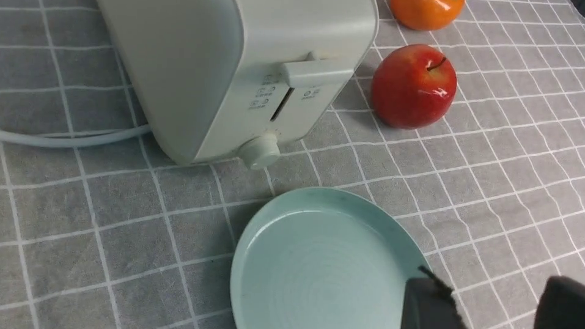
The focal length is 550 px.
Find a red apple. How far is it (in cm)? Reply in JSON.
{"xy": [413, 81], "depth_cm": 51.0}
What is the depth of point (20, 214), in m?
0.367
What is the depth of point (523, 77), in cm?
71.0
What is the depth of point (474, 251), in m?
0.532
